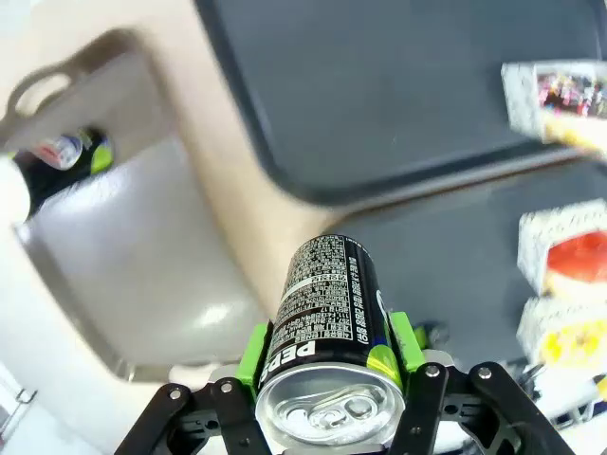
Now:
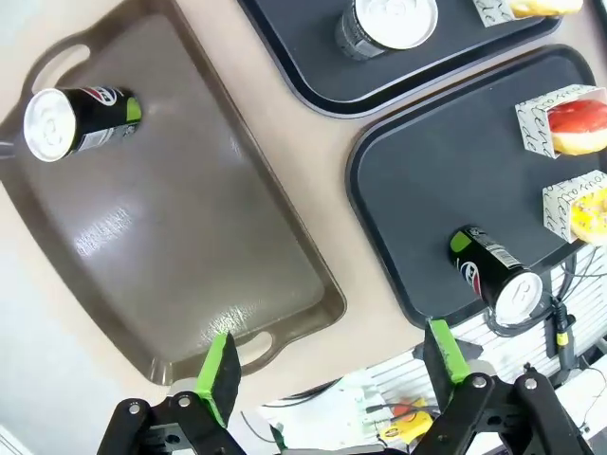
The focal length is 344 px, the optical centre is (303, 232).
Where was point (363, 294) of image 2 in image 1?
hidden
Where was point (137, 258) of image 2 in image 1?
[107, 279]
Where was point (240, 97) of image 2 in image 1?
[212, 157]
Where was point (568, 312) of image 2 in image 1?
[537, 387]
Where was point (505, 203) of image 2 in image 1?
[479, 309]
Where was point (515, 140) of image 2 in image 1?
[509, 252]
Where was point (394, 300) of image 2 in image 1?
hidden
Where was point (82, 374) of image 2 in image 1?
[56, 351]
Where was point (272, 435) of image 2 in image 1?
hidden
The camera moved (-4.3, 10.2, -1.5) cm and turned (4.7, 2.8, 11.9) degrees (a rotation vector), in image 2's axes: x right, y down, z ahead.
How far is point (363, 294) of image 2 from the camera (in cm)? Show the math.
In image 1: hidden, so can't triangulate
Depth ≈ 38.2 cm
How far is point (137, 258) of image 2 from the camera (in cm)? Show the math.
In image 1: (107, 279)
Lens distortion: too large to triangulate
Depth ≈ 35.2 cm
